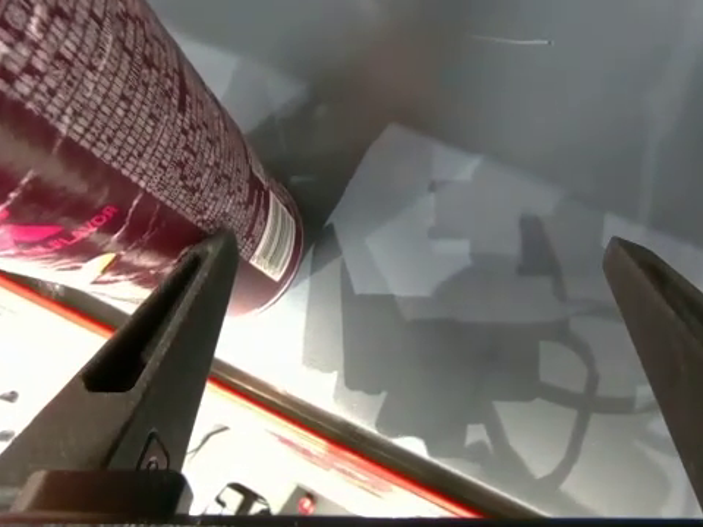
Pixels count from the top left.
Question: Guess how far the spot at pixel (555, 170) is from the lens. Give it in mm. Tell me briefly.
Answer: The distance between the lens and the spot at pixel (555, 170) is 198 mm.

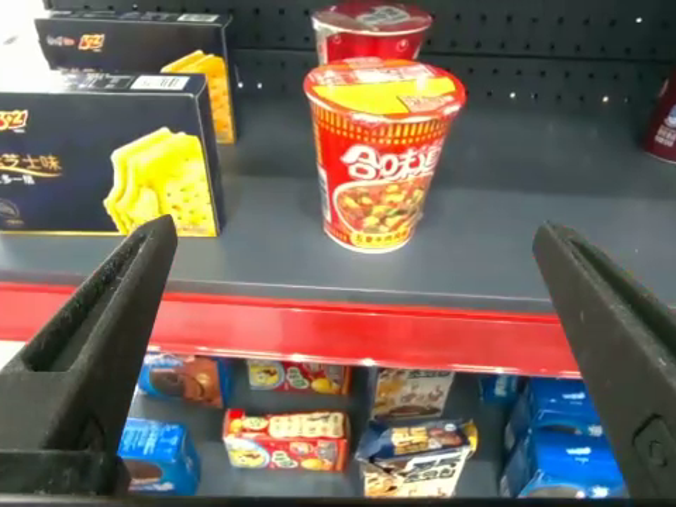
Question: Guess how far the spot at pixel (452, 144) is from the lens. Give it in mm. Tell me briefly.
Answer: The distance between the lens and the spot at pixel (452, 144) is 416 mm.

